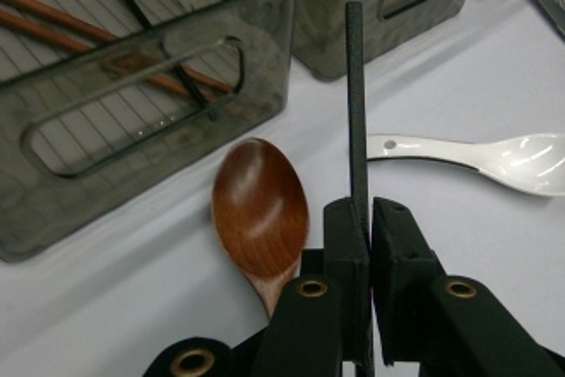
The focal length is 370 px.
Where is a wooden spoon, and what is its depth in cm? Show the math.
Position in the image: (259, 213)
Edge pixels: (226, 249), (306, 196)
Span in pixels = √((306 - 226)² + (249 - 196)²) = 96 px
Real span ≈ 4.3 cm
Distance = focal length × real span / span in pixels = 370 × 4.3 / 96 = 16.6 cm
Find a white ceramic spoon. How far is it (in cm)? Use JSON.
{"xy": [516, 160], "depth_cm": 21.0}
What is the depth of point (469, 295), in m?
0.069
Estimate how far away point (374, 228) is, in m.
0.096
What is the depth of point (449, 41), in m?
0.270
